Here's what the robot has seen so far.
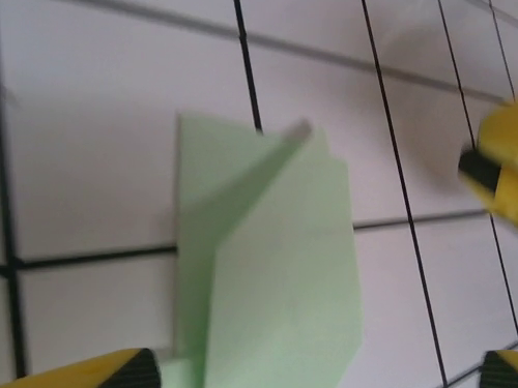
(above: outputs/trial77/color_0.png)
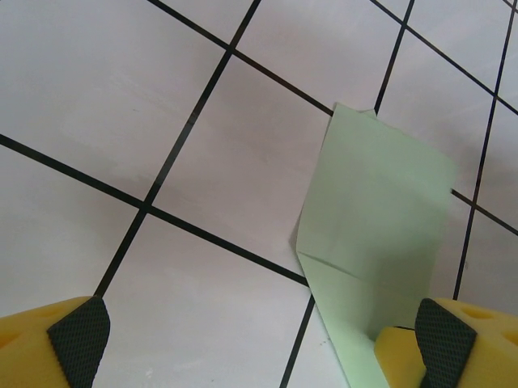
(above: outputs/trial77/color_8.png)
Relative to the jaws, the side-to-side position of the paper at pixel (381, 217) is 7.5 cm to the right.
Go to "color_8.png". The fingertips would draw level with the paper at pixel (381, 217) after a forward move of 10.3 cm.
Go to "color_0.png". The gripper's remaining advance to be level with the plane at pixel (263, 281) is 8.0 cm.
